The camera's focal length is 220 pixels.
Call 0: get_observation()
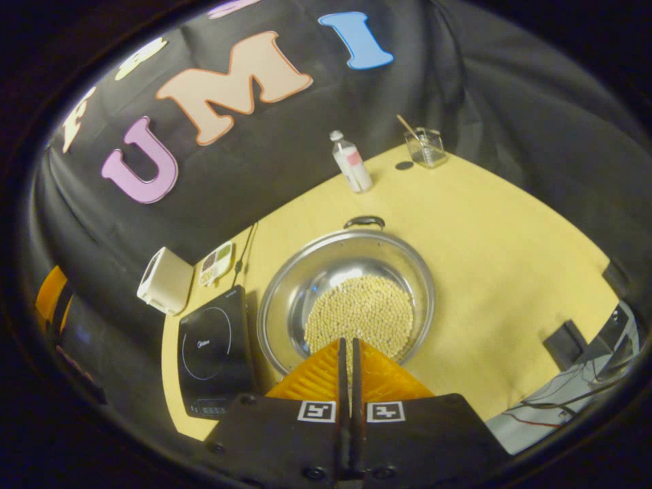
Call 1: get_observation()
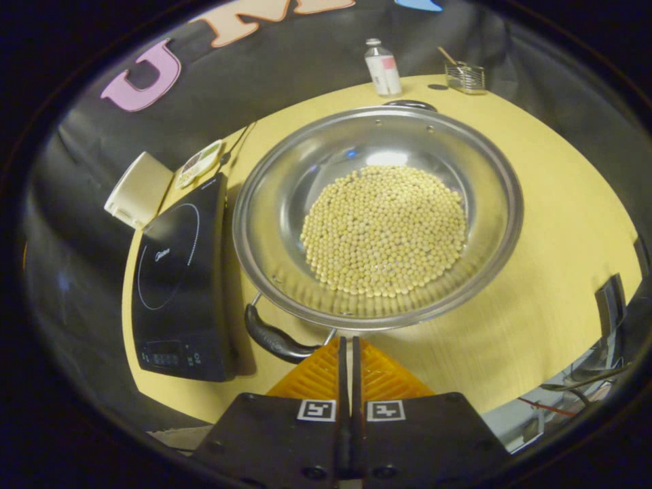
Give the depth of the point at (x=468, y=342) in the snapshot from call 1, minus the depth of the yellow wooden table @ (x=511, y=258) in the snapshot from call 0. -0.112 meters.
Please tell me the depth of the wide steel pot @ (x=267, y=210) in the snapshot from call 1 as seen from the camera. 0.247 meters.
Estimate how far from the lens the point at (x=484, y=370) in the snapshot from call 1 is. 0.128 meters.
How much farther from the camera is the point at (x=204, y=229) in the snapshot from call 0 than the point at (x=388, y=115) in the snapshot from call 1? 0.473 meters.
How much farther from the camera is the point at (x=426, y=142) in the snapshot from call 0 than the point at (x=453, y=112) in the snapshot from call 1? 0.153 meters.
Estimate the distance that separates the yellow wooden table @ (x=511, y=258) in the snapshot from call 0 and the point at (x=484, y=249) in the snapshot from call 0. 0.054 meters.
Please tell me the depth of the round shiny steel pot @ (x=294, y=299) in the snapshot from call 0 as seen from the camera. 0.386 meters.
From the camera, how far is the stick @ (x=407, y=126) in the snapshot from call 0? 0.505 meters.
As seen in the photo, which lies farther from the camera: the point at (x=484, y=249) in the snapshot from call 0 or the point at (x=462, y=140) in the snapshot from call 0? The point at (x=462, y=140) in the snapshot from call 0.
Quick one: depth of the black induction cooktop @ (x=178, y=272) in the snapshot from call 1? 0.251 meters.
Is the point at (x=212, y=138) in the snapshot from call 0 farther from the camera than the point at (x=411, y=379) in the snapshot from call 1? Yep.
